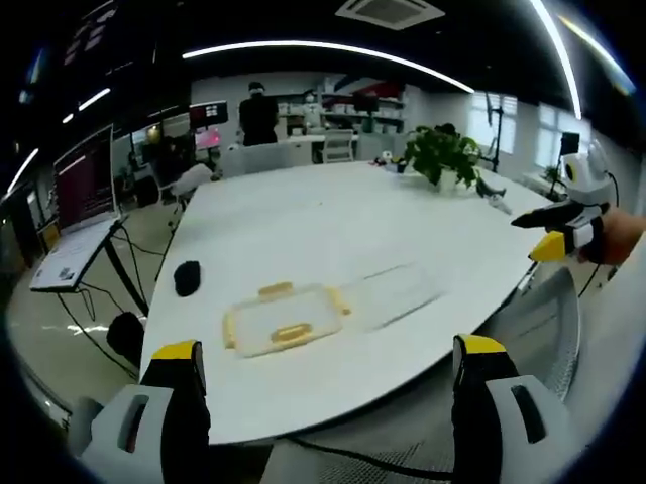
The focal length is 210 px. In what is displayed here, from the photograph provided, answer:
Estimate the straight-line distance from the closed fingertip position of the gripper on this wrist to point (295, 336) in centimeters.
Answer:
17.8

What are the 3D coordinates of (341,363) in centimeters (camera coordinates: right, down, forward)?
(1.8, 16.6, 26.1)

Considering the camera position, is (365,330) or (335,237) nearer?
(365,330)

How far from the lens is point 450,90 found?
13.450 ft

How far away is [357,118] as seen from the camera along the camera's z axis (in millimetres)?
4580

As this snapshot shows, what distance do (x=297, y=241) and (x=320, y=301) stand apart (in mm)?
205

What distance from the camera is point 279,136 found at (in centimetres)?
277.9

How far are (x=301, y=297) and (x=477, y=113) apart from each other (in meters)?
6.138

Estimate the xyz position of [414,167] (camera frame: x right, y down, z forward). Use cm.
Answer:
(41.2, -35.8, 92.5)

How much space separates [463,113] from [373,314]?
6.217 m

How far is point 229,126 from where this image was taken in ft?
12.811

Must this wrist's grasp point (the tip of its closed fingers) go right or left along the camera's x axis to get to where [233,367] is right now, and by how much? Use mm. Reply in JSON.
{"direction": "left", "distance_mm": 132}

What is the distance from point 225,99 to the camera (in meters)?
3.607

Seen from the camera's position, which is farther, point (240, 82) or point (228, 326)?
point (240, 82)

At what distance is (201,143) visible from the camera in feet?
8.108

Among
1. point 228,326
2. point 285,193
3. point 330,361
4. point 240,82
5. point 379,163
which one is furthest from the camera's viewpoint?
point 240,82

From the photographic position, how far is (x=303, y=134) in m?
4.325

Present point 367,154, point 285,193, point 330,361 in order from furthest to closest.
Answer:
point 367,154, point 285,193, point 330,361

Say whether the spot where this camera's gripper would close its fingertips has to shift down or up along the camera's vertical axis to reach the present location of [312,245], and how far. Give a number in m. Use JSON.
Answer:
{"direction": "up", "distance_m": 0.044}

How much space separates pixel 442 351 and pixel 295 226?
0.468 metres

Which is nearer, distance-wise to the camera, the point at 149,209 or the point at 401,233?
the point at 401,233

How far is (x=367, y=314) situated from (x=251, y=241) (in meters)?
0.344

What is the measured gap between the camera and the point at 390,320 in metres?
0.322

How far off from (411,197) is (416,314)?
0.581 m

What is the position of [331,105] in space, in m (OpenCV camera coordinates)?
(0.079, -3.370, 4.493)

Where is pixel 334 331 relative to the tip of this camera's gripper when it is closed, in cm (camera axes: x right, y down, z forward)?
(1.2, 8.4, 18.1)

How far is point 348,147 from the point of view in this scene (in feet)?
10.144
